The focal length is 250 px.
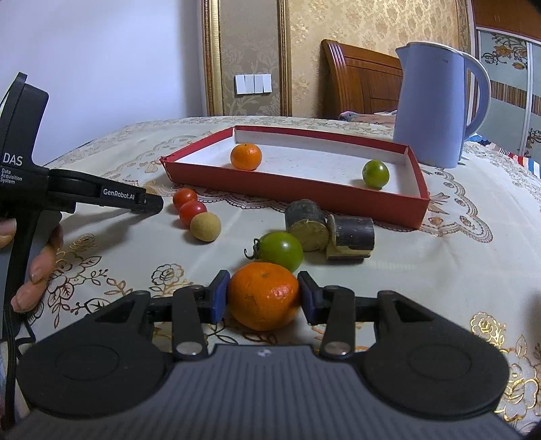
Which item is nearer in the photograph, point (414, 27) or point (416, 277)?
point (416, 277)

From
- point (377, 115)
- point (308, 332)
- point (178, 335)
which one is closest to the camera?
point (178, 335)

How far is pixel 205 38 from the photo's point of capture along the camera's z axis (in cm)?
82.4

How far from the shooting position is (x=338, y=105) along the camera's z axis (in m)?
1.146

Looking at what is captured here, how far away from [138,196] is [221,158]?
22.9 centimetres

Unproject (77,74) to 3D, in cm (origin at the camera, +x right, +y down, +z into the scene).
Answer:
(-76.0, -57.3, 70.2)

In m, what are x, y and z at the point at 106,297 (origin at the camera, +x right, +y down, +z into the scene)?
(-0.115, 0.061, 0.153)

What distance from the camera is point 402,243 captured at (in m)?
0.200

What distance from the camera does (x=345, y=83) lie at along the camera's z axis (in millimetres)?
1129

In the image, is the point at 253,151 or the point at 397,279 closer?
the point at 397,279

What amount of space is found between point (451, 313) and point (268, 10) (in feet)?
4.068

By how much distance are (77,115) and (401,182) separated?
1.133m

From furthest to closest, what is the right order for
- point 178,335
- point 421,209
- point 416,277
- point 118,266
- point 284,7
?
point 284,7 > point 421,209 > point 118,266 > point 416,277 > point 178,335

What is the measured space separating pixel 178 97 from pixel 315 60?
72.2cm

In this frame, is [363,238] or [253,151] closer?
[363,238]

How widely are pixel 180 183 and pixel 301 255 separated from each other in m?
0.212

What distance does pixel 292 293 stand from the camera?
0.383 ft

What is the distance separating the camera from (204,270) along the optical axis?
0.185m

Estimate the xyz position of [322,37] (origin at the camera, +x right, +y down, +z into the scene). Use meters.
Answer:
(0.311, -0.939, 1.069)

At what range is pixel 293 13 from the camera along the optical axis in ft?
3.112

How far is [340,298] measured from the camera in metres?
0.086

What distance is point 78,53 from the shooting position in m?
0.658

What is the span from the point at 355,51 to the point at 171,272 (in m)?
1.466
